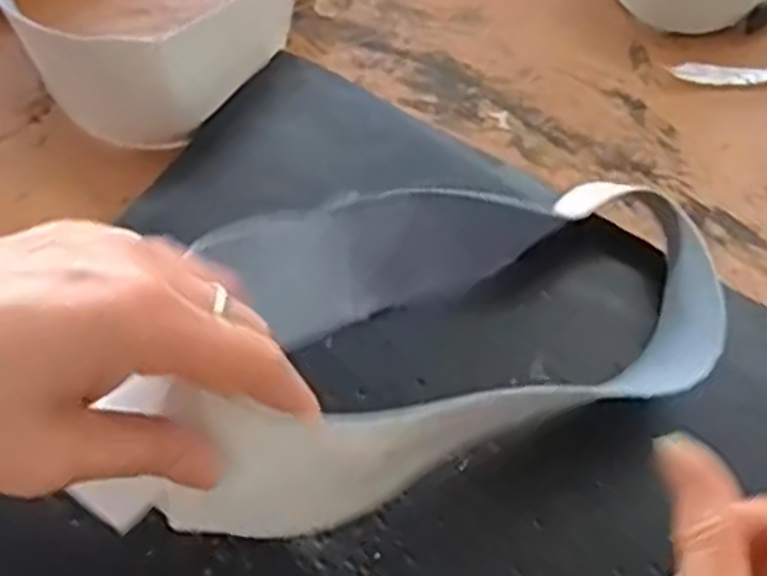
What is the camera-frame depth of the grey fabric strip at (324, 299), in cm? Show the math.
Opposite edges: (71, 494), (707, 244)
Actual span across the line of sight ≈ 27.6 cm
Apparent span = √((707 − 71)² + (494 − 244)²) = 683 px
Focal length ≈ 910 px
Depth = focal length × actual span ÷ apparent span = 910 × 27.6 ÷ 683 = 36.8 cm
